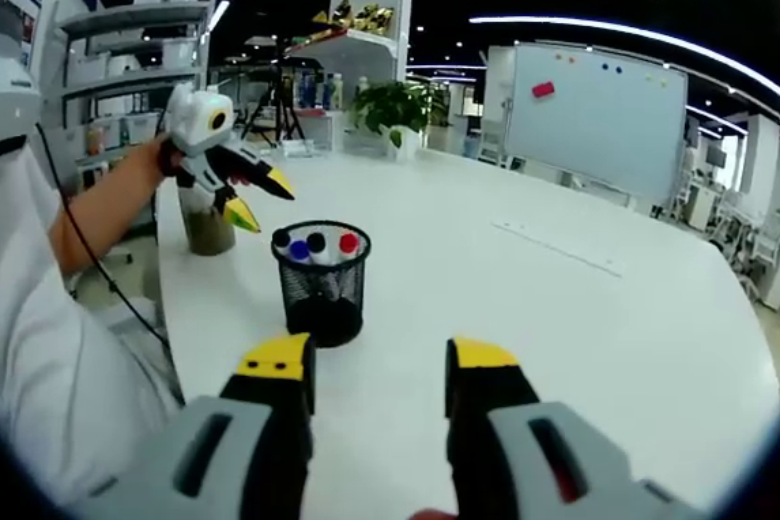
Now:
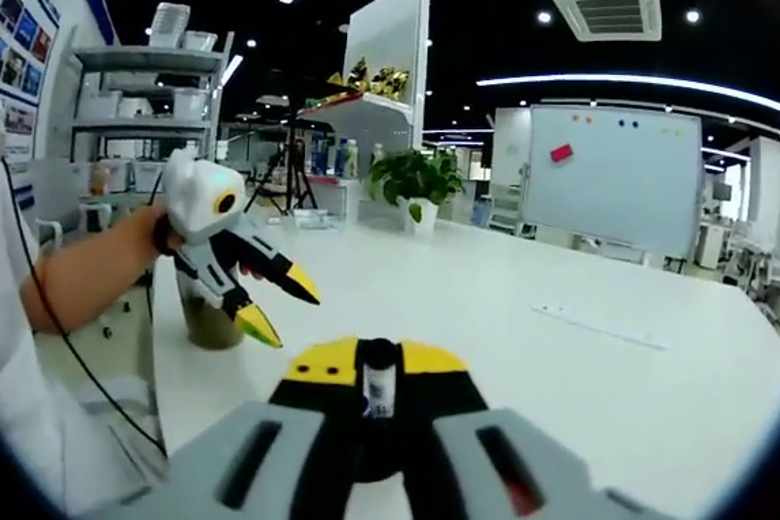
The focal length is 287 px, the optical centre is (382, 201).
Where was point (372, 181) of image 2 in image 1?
[355, 111]
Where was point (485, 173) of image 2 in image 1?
[478, 109]
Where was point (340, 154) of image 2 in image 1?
[327, 88]
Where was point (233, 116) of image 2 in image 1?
[222, 59]
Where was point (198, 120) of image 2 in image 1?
[187, 67]
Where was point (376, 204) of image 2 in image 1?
[362, 134]
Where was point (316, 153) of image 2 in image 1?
[303, 88]
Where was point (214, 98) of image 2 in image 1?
[202, 44]
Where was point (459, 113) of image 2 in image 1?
[452, 49]
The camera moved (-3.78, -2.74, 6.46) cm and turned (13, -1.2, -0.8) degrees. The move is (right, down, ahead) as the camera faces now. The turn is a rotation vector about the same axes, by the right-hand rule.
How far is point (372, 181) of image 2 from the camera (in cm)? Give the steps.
Match in image 1: (355, 111)
Lens distortion: small
With the camera's turn undone = (355, 111) rotated by (-13, 1.2, 0.8) degrees = (363, 179)
Disparity in x = 363 - 372 = -9 px, too small to triangulate
Depth: about 109.4 cm
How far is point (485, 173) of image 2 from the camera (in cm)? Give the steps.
Match in image 1: (478, 109)
Lens distortion: small
With the camera's turn undone = (478, 109) rotated by (-13, 1.2, 0.8) degrees = (481, 178)
Disparity in y = 178 - 173 = 5 px, too small to triangulate
Depth: about 512.1 cm
